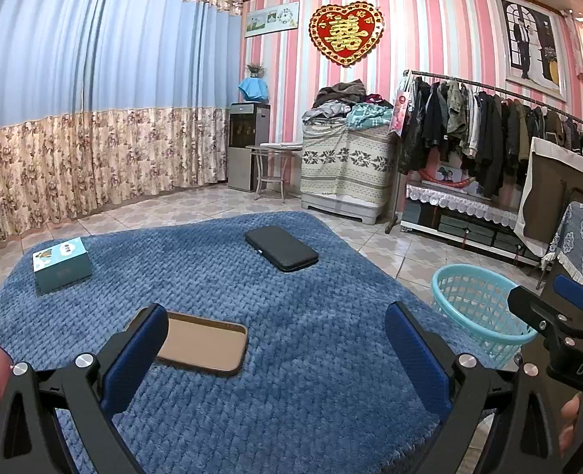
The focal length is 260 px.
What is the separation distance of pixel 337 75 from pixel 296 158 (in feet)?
3.294

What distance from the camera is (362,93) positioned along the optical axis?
2050 millimetres

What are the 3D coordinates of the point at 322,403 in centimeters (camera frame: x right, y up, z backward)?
(3.2, -16.2, -22.1)

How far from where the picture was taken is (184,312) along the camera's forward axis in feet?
1.061

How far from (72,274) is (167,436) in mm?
325

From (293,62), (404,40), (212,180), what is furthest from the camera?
(212,180)

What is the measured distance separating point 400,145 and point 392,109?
0.321 m

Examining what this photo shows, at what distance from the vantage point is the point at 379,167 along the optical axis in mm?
2012

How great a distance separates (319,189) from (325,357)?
2.132 metres

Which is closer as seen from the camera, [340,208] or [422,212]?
[422,212]

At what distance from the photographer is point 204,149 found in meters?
2.828

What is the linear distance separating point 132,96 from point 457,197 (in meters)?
3.001

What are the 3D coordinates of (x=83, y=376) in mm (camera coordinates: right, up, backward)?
(-56, -39, -48)

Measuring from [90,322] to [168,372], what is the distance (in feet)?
0.487

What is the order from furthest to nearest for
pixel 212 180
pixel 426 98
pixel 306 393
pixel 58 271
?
1. pixel 212 180
2. pixel 426 98
3. pixel 58 271
4. pixel 306 393

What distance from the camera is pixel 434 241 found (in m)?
1.977

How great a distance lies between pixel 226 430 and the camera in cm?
18.3

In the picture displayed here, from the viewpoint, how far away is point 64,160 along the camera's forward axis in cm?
152.6

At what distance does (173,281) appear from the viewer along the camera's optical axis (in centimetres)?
38.8

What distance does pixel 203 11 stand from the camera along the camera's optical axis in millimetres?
2077

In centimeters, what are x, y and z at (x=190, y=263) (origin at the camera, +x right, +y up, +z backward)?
(-17.7, -4.8, -44.2)

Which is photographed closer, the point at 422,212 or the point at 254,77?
the point at 422,212

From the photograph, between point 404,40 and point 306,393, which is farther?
point 404,40
